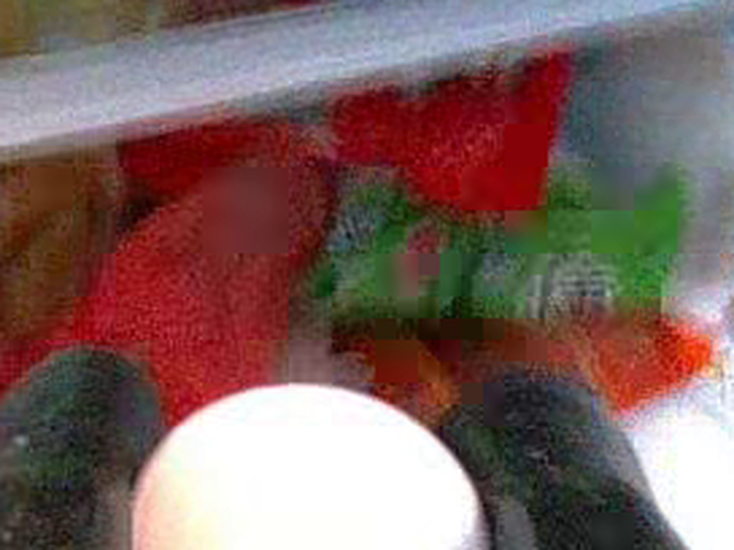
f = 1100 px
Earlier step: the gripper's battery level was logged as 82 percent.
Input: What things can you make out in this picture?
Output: There are red and green packet-like items, something orange, a pale bar across the top, a rounded white object and two dark gripper fingers.
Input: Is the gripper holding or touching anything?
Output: Possibly the rounded white object
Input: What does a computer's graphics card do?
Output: It processes and produces the images shown on the screen.
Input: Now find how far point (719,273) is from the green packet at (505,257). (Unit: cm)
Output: Approximately 12.3 cm
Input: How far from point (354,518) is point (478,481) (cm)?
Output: Approximately 1.2 cm
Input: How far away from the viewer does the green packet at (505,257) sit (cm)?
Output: Approximately 49.6 cm
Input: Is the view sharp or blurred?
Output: The view is blurred and blocky.
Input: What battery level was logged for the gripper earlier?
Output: 82 percent
